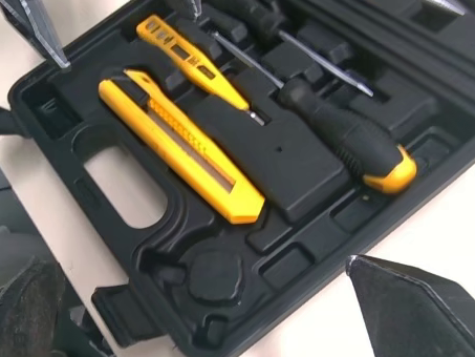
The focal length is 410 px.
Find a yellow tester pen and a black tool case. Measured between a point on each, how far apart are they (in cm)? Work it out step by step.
Yellow tester pen: pixel (237, 201), depth ≈ 21.5 cm
Black tool case: pixel (214, 284), depth ≈ 20.1 cm
Offset across the image ≈ 4.3 cm
Depth offset = 21.5 - 20.1 = 1.4 cm
Straight-line distance = √(offset across the image² + depth offset²) = √(4.3² + 1.4²) = 4.5 cm
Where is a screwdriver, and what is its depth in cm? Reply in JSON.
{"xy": [367, 150], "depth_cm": 20.1}
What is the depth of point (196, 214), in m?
0.220
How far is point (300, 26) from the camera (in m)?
0.257
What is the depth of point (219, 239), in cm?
21.6
